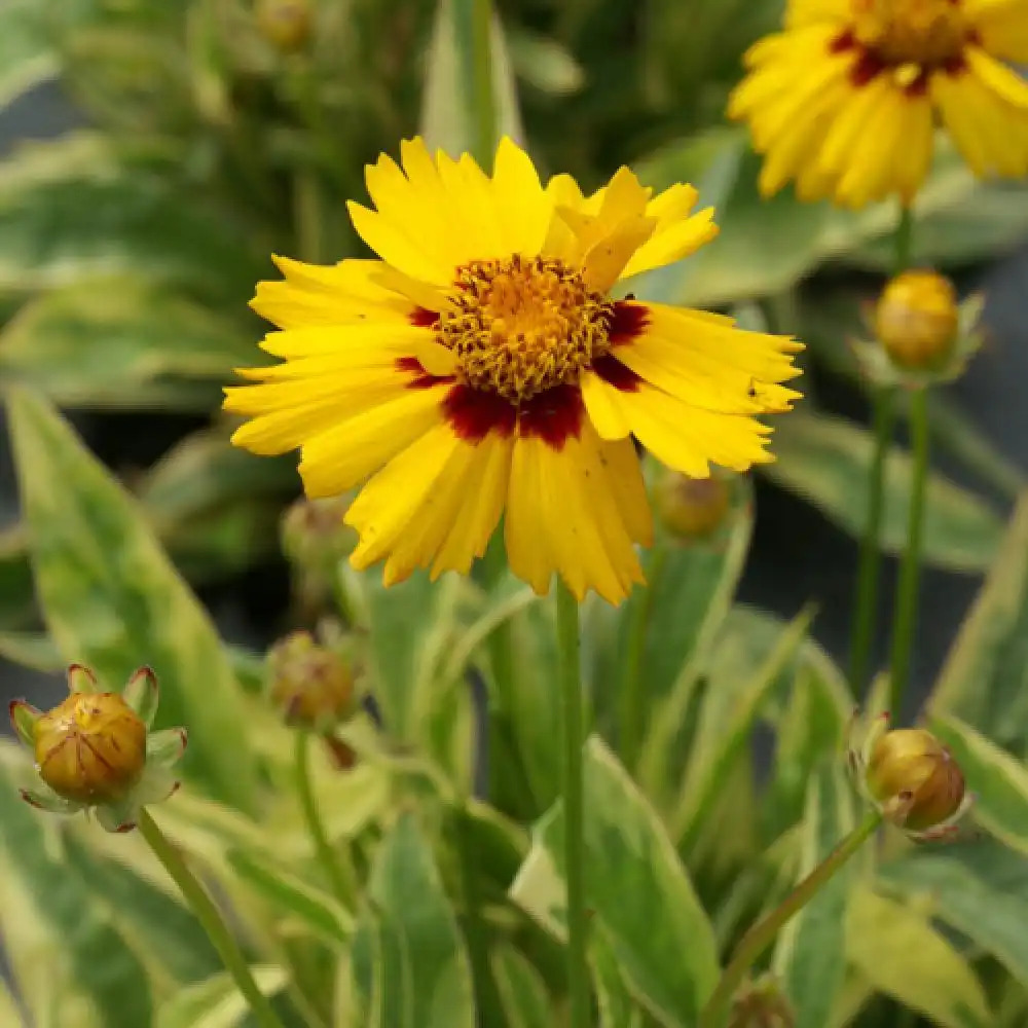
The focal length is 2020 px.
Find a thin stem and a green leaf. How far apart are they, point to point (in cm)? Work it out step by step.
Thin stem: at (911, 555), depth: about 21.6 cm
Green leaf: at (124, 598), depth: about 22.9 cm
Gap in the image plane: about 8.7 cm
Depth gap = 22.9 - 21.6 = 1.3 cm
Distance = sqrt(gap in the image plane^2 + depth gap^2) = sqrt(8.7^2 + 1.3^2) = 8.8 cm
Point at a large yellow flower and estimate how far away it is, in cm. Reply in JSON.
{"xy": [505, 369], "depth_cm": 15.6}
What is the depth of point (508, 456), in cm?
15.3
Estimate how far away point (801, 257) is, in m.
0.309
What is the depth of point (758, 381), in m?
0.153
